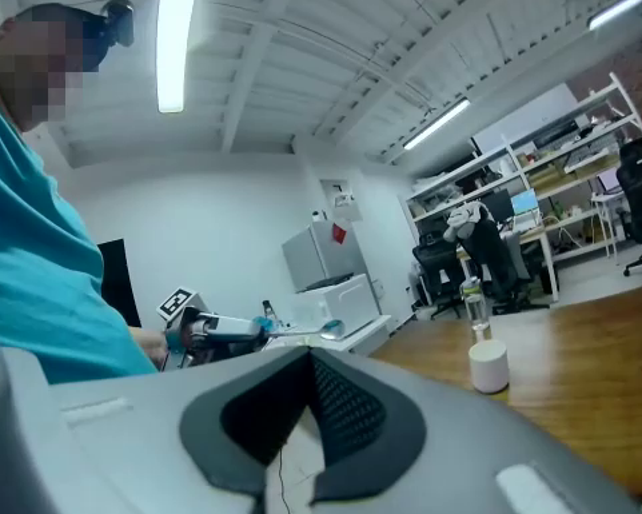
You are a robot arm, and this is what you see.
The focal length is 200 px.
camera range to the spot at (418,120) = 3.67 m
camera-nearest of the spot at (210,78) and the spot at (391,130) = the spot at (210,78)
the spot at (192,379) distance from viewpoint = 0.06 m
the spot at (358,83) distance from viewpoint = 2.60 m
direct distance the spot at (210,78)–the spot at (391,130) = 3.61 m
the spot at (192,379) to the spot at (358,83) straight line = 3.86 m
